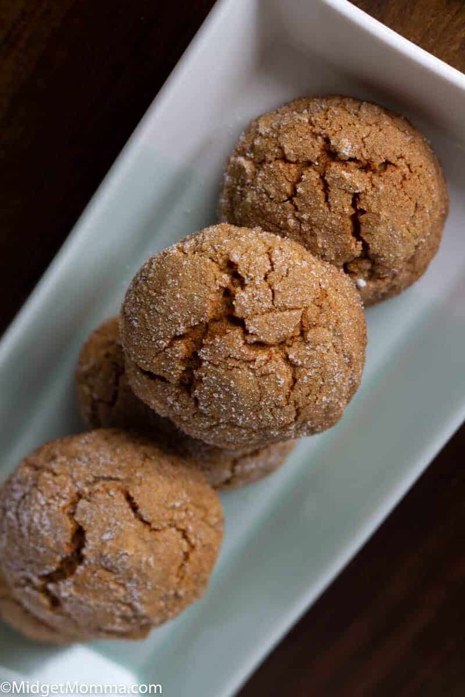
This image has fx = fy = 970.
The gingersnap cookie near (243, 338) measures 5cm across.
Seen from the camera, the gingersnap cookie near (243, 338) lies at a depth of 21cm.
